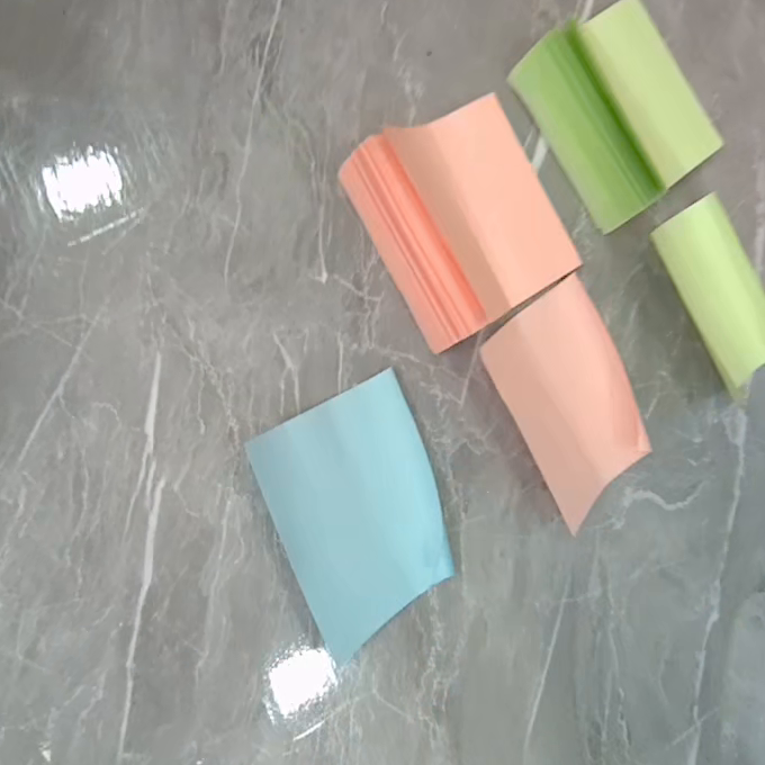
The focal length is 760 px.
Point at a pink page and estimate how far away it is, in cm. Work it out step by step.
Location: (569, 401)
Opposite edges: (524, 307), (614, 478)
Size in pixels = √((614 − 524)² + (478 − 307)²) = 193 px
Physical size ≈ 7.7 cm
Distance from the camera = focal length × physical size / size in pixels = 760 × 7.7 / 193 = 30.3 cm
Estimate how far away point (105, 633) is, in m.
0.248
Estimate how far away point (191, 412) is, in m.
0.266
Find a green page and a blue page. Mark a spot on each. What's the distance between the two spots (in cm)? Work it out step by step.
Green page: pixel (721, 294), depth ≈ 33.6 cm
Blue page: pixel (356, 507), depth ≈ 27.0 cm
Offset across the image ≈ 17.8 cm
Depth offset = 33.6 − 27.0 = 6.6 cm
Total distance = √(offset across the image² + depth offset²) = √(17.8² + 6.6²) = 19.0 cm
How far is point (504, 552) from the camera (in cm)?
29.8
